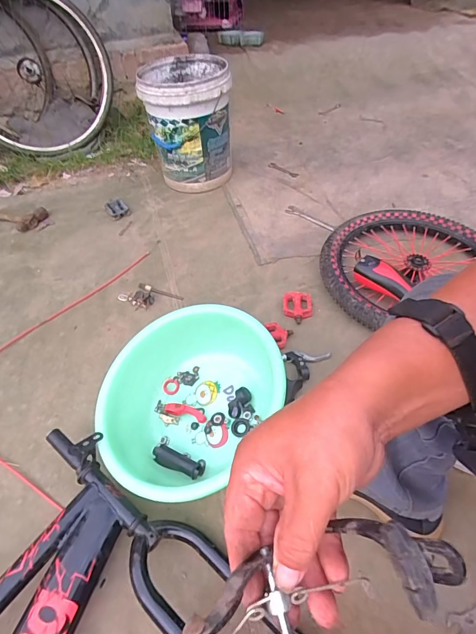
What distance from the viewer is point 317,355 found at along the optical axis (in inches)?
34.60

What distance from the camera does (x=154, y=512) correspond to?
0.658 metres

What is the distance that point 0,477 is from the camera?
73.0 cm

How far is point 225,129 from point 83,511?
1.201 meters

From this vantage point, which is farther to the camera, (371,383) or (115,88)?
(115,88)

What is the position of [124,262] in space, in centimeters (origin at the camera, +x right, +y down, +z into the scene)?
(-34.2, -16.5, 114.7)

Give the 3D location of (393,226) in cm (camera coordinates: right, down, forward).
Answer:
(46.8, -27.3, 113.7)

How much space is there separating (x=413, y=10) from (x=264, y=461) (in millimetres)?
2731

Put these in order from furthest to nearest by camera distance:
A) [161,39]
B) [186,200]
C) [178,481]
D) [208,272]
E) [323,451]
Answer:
[161,39] > [186,200] > [208,272] > [178,481] > [323,451]

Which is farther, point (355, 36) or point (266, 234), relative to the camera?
point (355, 36)

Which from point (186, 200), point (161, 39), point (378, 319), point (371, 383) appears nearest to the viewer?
point (371, 383)

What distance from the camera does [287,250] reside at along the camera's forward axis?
1.179 m

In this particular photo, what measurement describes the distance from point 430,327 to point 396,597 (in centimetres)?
54.9

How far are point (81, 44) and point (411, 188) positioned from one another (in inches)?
58.56

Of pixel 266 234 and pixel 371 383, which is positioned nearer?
pixel 371 383

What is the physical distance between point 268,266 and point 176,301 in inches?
11.95

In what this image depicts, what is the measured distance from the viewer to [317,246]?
3.834ft

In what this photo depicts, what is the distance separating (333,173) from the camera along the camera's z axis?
144.0 centimetres

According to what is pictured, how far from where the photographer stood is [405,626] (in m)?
0.560

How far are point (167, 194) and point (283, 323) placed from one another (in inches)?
30.48

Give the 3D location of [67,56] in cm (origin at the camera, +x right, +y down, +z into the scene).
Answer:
(-75.5, -115.5, 166.8)

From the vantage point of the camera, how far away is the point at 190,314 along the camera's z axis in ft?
2.543

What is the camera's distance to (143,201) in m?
1.378
